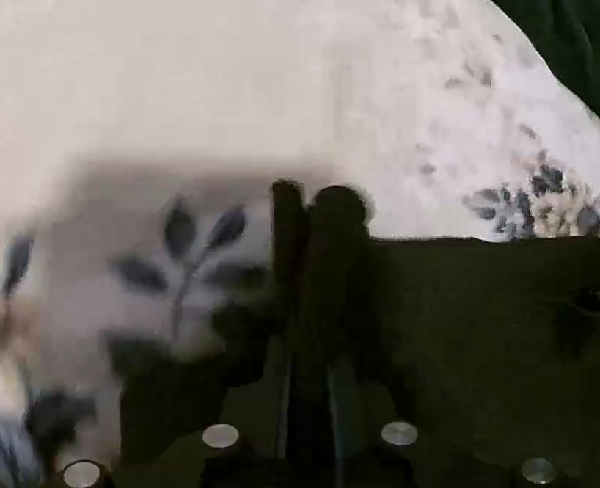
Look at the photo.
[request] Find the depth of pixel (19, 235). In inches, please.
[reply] 5.2in.
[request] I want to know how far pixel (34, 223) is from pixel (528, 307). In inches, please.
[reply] 8.0in.
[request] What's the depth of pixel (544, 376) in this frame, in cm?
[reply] 16.9cm.
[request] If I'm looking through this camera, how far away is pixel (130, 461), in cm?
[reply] 12.4cm.
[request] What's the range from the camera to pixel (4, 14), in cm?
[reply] 15.2cm.
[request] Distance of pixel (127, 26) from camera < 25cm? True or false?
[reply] True.
